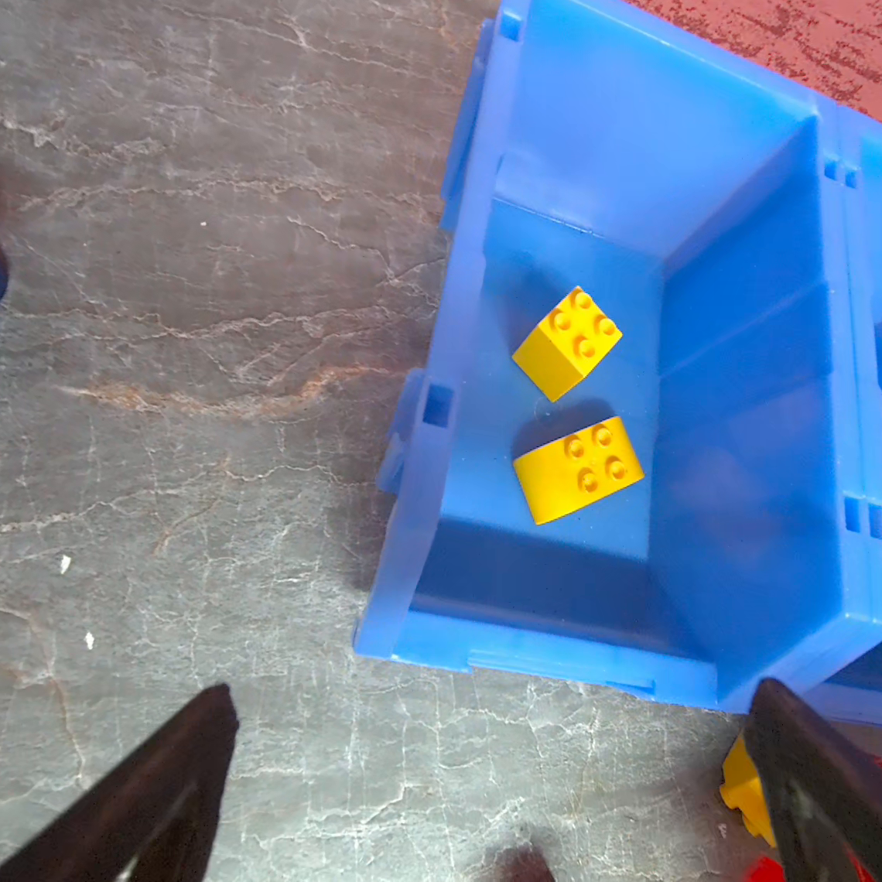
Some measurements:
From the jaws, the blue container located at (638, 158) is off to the right as seen in the photo.
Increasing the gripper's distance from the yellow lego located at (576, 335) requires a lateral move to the left.
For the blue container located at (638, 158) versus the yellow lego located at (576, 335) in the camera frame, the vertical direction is up.
